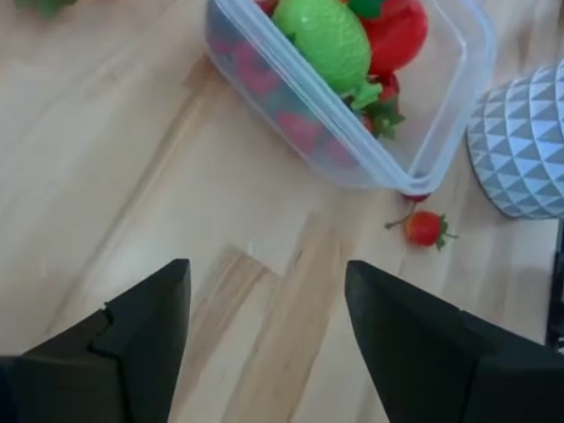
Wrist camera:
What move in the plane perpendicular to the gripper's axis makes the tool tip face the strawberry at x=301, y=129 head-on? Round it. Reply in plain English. 1 inch right and 1 inch up, roughly.
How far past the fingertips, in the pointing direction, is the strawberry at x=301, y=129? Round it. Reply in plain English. 5 inches in the pointing direction.
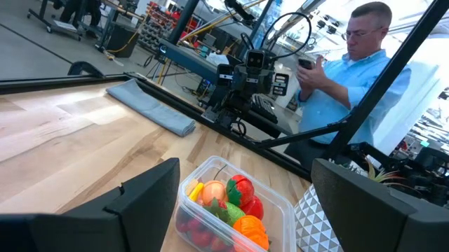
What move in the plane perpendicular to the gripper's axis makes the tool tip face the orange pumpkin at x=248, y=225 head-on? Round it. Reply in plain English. 1 inch right and 7 inches down, roughly.
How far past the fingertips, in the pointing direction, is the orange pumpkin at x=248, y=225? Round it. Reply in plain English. 6 inches in the pointing direction.
